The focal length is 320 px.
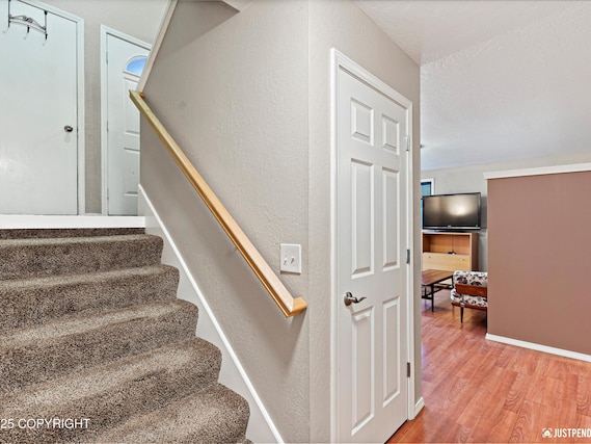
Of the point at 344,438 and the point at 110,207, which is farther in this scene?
the point at 110,207

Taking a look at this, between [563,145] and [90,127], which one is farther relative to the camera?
[563,145]

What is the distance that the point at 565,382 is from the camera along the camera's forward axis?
2610mm

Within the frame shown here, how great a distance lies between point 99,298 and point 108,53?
2722 mm

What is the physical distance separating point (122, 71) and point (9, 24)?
860 millimetres

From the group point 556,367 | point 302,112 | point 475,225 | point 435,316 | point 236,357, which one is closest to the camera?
point 302,112

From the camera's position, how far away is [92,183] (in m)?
3.33

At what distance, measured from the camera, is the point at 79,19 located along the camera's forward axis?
320 cm

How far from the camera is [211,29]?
1.94m

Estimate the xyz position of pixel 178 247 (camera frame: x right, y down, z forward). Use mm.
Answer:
(-781, 173, 2195)

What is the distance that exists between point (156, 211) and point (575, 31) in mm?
3038

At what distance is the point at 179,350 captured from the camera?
69.8 inches

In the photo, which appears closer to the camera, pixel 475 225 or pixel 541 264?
pixel 541 264

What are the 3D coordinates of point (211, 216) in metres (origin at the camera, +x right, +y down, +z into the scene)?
(-0.49, -0.03, 1.91)

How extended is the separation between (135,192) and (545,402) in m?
4.14

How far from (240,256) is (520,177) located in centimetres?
331

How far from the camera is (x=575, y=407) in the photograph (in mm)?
2252

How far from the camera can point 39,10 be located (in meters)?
3.00

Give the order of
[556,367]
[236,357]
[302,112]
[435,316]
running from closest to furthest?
[302,112] < [236,357] < [556,367] < [435,316]

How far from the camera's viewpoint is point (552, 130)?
4.12m

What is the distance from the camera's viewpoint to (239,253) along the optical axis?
1.72 metres

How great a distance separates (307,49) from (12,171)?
290 centimetres

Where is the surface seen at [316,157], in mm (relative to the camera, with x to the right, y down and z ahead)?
(97, -295, 1476)
